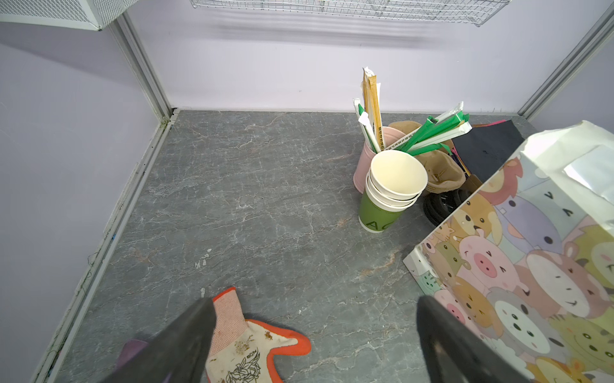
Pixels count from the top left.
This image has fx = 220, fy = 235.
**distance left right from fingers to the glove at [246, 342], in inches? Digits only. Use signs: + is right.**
-3.5

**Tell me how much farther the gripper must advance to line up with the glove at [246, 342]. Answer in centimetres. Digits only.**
11.5

